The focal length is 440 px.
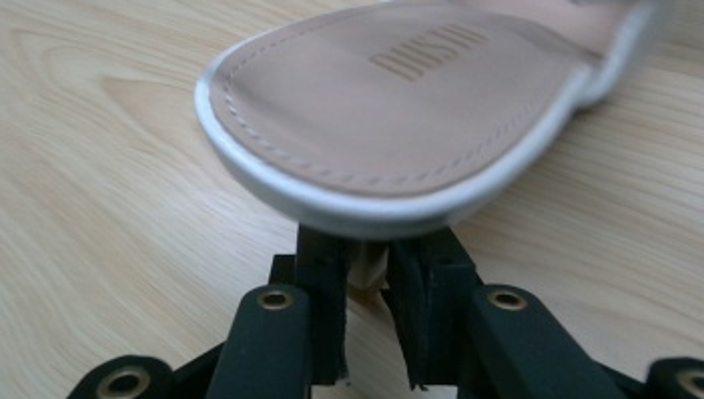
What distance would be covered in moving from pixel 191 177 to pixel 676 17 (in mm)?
193

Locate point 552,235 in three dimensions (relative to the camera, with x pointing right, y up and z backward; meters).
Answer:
(0.057, -0.010, -0.128)

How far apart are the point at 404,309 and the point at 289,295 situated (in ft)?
0.082

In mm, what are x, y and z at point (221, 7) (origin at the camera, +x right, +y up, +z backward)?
(-61, 90, -200)

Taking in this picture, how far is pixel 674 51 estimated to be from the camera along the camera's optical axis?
0.541ft

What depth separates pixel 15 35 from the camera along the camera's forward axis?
20.0cm

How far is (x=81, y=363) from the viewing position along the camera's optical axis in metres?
0.116

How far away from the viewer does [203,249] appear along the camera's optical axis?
0.133 metres

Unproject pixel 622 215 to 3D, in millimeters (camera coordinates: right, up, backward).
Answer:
(78, -5, -131)

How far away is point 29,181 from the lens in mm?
152

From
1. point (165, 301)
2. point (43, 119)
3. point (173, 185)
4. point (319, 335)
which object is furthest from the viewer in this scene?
point (43, 119)

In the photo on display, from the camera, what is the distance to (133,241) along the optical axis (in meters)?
0.136

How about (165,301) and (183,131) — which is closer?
(165,301)

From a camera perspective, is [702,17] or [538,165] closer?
[538,165]

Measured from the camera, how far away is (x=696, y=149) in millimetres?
142

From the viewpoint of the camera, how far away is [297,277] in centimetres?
7.6

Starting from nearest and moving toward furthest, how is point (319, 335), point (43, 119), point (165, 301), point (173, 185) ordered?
point (319, 335), point (165, 301), point (173, 185), point (43, 119)

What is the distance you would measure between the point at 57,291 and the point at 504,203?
13.9 centimetres

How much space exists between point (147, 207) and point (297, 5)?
115mm

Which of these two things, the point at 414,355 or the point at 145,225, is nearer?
the point at 414,355

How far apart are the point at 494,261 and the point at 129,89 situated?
0.505 ft

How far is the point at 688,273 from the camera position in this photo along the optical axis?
0.120m

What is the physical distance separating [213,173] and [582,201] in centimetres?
11.8
